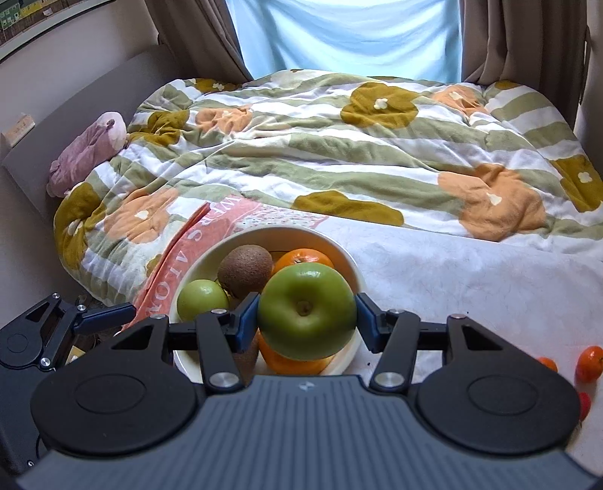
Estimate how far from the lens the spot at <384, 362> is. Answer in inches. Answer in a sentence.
From the lens, the spot at <384, 362> is about 2.6 inches away.
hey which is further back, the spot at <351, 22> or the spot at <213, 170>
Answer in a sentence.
Depth comparison of the spot at <351, 22> and the spot at <213, 170>: the farther is the spot at <351, 22>.
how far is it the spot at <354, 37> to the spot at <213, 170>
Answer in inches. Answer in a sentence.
The Euclidean distance from the spot at <354, 37> to the spot at <213, 170> measures 38.5 inches.
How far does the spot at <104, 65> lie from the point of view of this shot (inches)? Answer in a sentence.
The spot at <104, 65> sits 37.5 inches from the camera.
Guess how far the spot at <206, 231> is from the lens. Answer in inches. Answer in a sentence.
The z-distance from the camera to the spot at <206, 231> is 15.0 inches.
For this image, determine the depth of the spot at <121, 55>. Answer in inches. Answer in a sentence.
The range from the camera to the spot at <121, 55> is 40.6 inches.
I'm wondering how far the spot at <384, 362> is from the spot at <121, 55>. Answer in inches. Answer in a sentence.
The straight-line distance between the spot at <121, 55> and the spot at <384, 362> is 66.4 inches.
